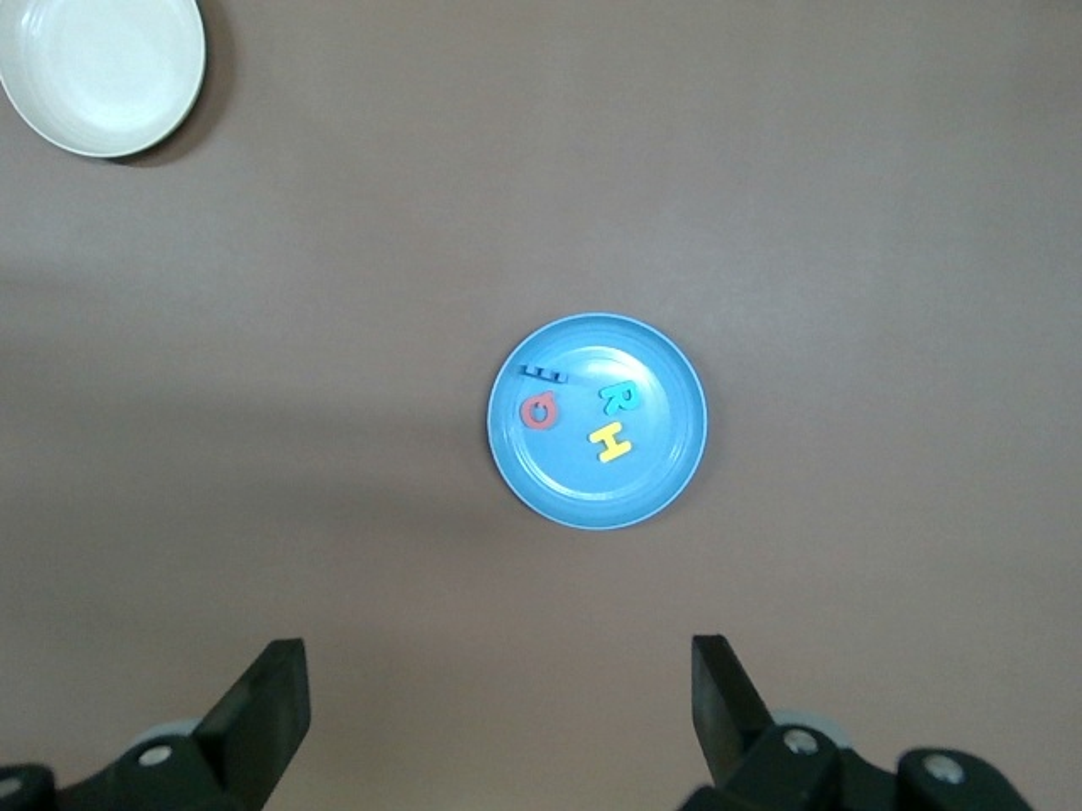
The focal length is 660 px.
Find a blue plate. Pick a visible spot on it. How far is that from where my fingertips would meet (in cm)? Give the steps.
Where the fingertips would meet: at (501, 646), depth ≈ 16.4 cm
Blue plate: at (595, 404), depth ≈ 60.6 cm
Forward = object depth − fingertip depth = 60.6 − 16.4 = 44.2 cm
Right of the fingertips ≈ 5.8 cm
Down from the fingertips ≈ -6.3 cm
Total distance = √(forward² + right² + down²) = √(44.2² + 5.8² + (-6.3)²) = 45.0 cm
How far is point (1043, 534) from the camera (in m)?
0.596
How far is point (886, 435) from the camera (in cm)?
59.8
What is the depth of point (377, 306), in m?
0.619
